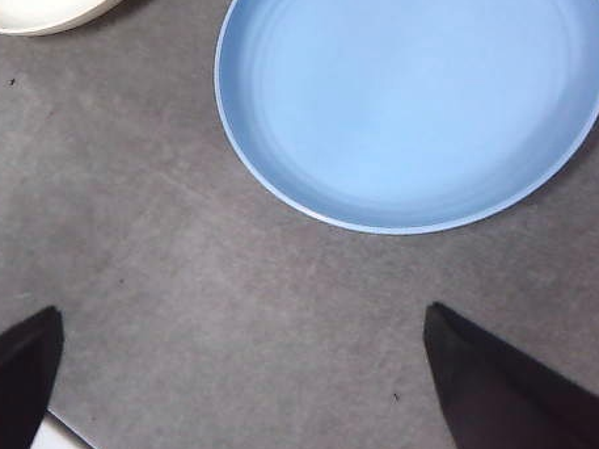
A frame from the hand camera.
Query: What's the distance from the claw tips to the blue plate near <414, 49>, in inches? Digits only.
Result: 9.8
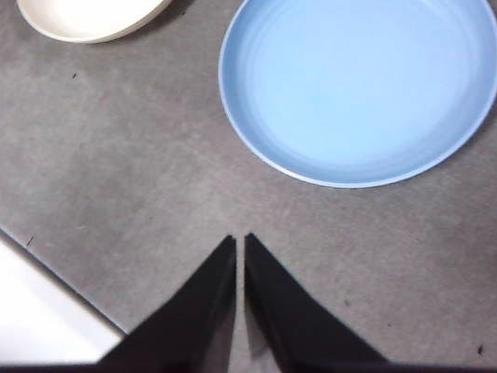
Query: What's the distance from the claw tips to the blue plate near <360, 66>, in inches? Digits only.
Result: 9.6
